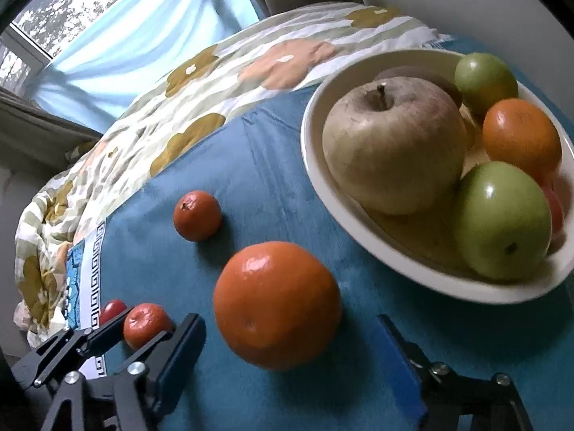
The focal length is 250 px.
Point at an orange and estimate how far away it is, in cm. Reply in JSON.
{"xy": [277, 301], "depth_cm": 9.3}
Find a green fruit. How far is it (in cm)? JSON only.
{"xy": [493, 251], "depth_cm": 7.1}
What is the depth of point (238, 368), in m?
0.138
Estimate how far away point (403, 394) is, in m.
0.070
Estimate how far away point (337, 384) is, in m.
0.116
